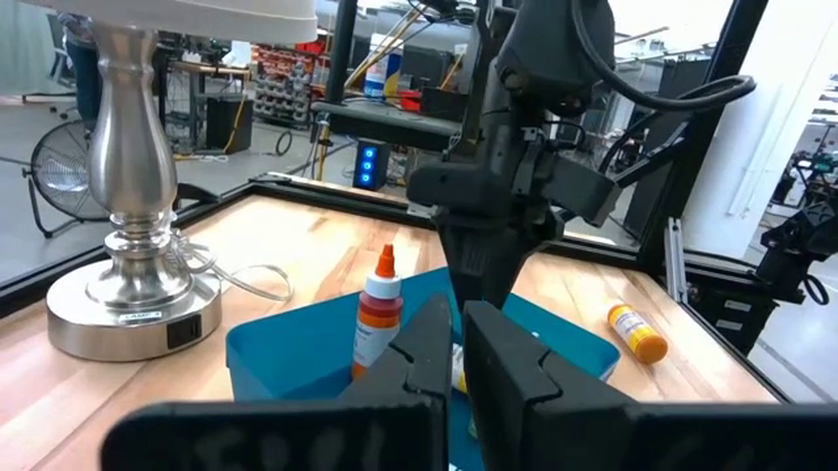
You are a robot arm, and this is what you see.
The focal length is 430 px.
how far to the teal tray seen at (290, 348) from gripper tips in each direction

left 11.7 centimetres / down 14.1 centimetres / forward 19.0 centimetres

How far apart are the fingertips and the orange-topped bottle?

21.4 centimetres

